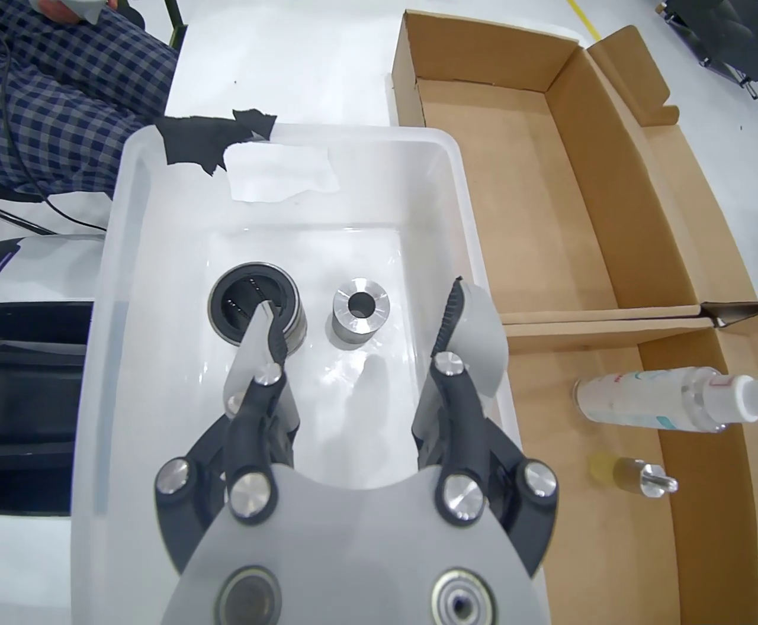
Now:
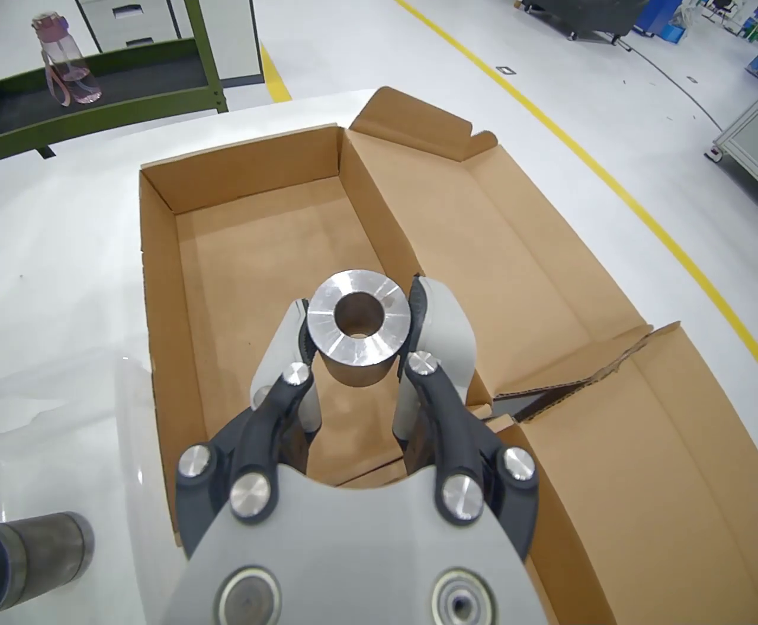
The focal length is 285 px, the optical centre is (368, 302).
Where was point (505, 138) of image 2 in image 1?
hidden
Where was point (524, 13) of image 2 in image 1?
[664, 22]
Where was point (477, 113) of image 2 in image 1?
hidden
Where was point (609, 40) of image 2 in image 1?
[738, 80]
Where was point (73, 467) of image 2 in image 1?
[293, 260]
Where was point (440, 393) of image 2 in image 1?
on the gripper
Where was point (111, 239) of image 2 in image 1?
[332, 78]
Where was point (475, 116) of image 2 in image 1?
hidden
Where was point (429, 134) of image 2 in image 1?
[637, 86]
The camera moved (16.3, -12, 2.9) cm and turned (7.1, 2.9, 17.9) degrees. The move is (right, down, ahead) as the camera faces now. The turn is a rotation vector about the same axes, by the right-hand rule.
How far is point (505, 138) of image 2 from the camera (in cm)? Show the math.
Same point in image 1: hidden, so can't triangulate
Depth by eye ≈ 145.0 cm
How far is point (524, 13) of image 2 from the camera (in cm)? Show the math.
Same point in image 1: (664, 22)
Lens distortion: too large to triangulate
Depth by eye ≈ 253.3 cm
